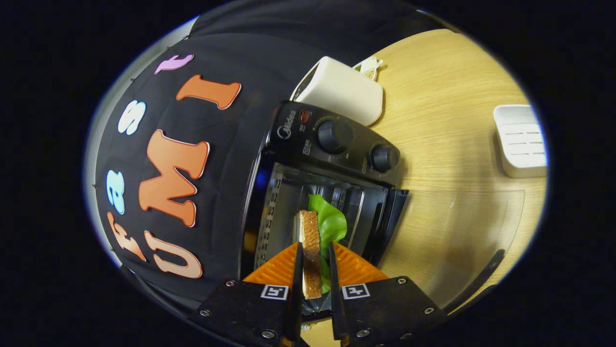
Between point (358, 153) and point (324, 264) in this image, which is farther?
point (358, 153)

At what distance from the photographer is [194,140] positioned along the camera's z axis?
1.603 feet

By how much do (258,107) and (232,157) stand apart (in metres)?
0.250

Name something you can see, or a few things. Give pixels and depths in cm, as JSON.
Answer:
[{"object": "sandwich", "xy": [313, 240], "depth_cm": 12.9}, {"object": "open toaster oven", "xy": [333, 139], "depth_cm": 12.5}]

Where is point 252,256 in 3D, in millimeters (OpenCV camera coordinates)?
(-49, 81, 113)

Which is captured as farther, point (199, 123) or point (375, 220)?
point (199, 123)

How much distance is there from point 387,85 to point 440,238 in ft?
1.136

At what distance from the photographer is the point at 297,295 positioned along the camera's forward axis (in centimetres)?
6.1

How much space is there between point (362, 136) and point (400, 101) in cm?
18.2

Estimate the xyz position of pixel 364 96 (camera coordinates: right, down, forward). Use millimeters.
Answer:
(95, -154, 233)

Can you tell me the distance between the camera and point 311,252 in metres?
0.122

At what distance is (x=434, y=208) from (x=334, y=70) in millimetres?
275

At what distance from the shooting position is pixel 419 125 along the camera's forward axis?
0.624ft

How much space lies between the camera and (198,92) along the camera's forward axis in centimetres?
49.0

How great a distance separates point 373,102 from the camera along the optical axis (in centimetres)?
24.0

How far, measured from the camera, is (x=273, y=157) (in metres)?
0.125

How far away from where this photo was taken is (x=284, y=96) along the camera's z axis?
24.04 inches

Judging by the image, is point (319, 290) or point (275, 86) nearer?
point (319, 290)
